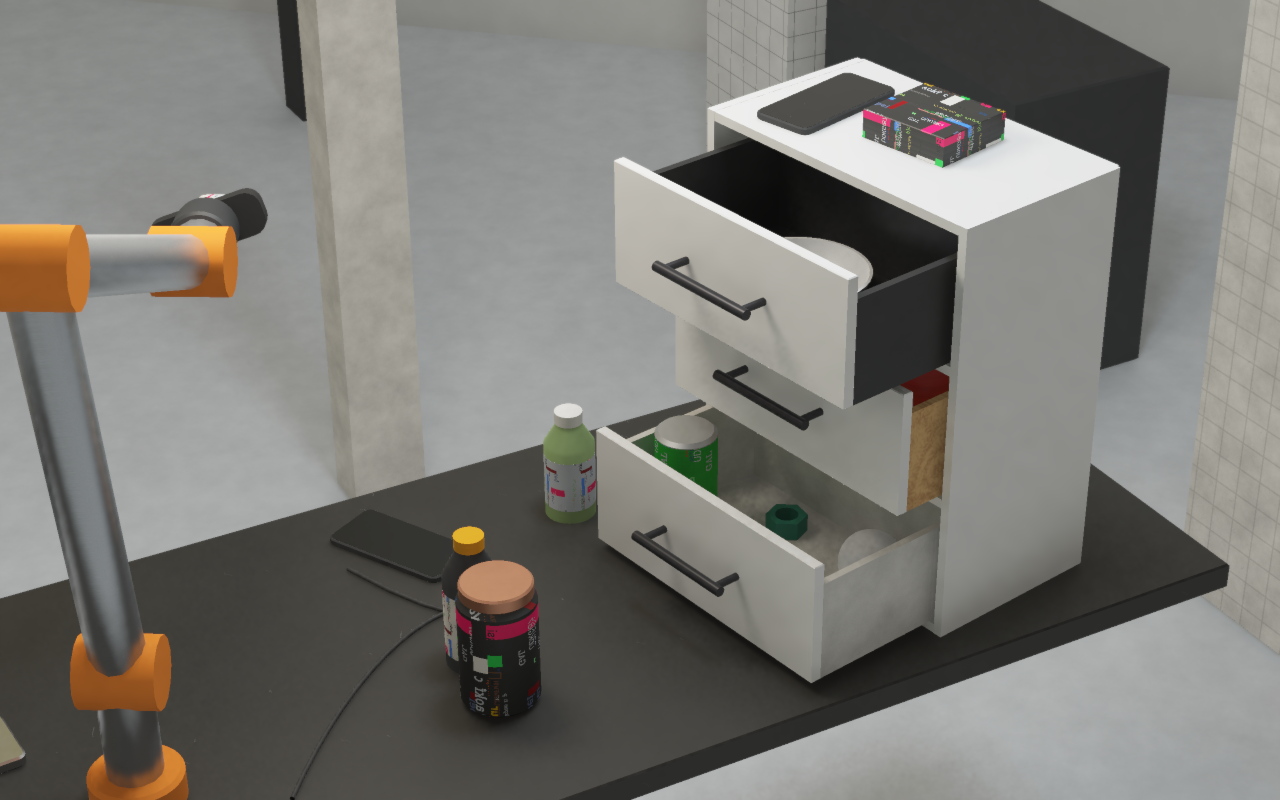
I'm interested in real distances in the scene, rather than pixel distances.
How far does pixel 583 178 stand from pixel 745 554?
2.893 meters

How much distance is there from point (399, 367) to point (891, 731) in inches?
40.51

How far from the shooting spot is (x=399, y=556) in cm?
251.1

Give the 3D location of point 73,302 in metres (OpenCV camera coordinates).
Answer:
(-0.426, -0.073, 1.812)

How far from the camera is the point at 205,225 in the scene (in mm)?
2291

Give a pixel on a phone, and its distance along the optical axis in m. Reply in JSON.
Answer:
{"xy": [825, 103], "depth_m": 2.397}

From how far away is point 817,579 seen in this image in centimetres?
225.2

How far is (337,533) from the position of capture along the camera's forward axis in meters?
2.550

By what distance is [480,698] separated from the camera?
2.273 metres

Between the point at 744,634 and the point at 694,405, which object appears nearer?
the point at 744,634

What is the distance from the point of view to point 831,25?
4.469m

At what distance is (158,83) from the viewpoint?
5.616 metres

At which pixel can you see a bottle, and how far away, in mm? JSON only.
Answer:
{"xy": [569, 467], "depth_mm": 2541}

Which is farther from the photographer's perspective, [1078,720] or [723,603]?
[1078,720]

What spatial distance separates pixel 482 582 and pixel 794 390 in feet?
1.199

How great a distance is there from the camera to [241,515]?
13.140ft

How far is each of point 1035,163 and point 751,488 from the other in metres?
0.521

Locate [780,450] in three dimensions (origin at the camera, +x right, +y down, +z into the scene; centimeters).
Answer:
(15.1, 5.4, 258.5)

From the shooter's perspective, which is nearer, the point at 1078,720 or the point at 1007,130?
the point at 1007,130
